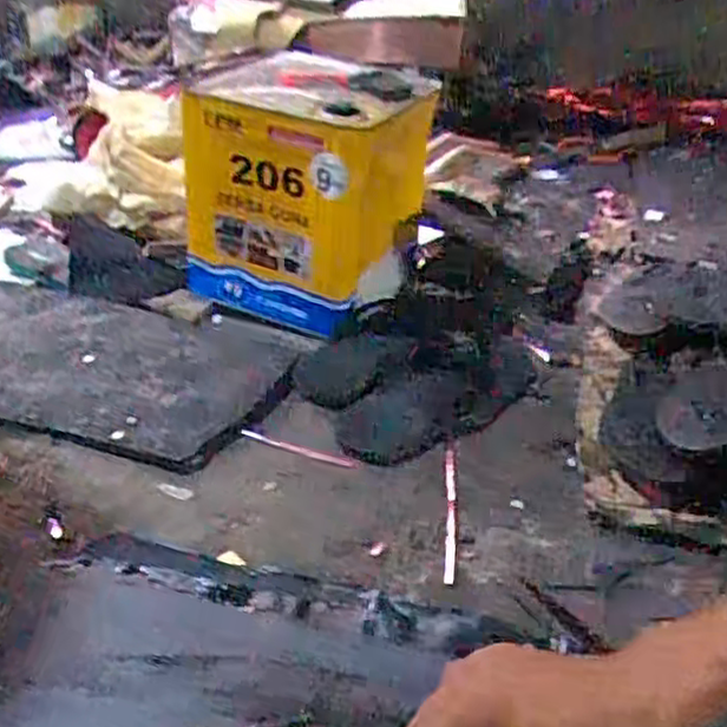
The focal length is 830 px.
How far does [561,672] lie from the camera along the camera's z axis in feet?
1.365

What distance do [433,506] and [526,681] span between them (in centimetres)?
30.6

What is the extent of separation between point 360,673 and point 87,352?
491 mm

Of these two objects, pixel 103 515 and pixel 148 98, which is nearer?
pixel 103 515

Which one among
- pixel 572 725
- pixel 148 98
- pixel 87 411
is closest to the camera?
pixel 572 725

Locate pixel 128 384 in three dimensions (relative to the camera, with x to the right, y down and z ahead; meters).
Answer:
(-0.245, 0.022, 0.859)

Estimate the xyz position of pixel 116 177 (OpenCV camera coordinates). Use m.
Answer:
(-0.322, -0.242, 1.081)

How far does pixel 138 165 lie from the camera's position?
3.529ft

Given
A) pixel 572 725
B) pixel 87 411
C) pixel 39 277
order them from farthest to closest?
pixel 39 277, pixel 87 411, pixel 572 725

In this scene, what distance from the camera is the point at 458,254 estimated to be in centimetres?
100.9

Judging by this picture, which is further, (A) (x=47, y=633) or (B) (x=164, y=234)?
(B) (x=164, y=234)

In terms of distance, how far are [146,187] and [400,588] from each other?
0.667 meters

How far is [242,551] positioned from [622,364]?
1.530 feet

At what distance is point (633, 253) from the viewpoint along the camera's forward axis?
1.162 m

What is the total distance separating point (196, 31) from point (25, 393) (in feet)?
2.595

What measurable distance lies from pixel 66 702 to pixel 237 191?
53.5 centimetres

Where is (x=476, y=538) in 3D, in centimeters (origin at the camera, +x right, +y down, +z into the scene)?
(9.5, 14.8, 69.5)

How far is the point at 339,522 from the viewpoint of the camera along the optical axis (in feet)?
2.340

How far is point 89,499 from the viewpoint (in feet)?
2.382

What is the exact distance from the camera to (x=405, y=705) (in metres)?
0.550

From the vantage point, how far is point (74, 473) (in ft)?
2.480

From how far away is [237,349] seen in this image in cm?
92.6

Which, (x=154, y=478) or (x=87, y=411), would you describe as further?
(x=87, y=411)
